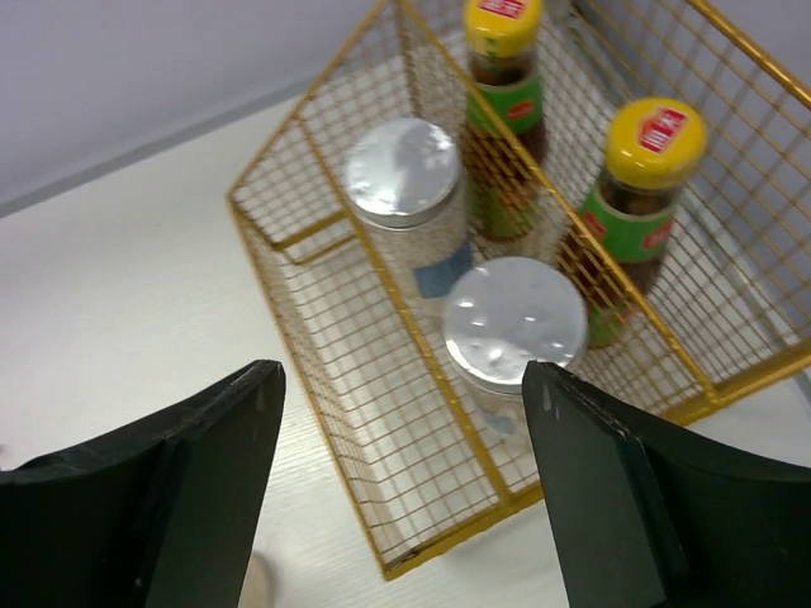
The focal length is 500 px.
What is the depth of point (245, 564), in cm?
11.6
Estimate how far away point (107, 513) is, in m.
0.064
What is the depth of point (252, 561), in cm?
35.6
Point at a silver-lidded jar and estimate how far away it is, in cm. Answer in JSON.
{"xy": [403, 183], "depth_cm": 23.5}
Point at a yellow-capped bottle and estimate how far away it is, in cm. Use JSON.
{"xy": [657, 133], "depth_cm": 17.2}
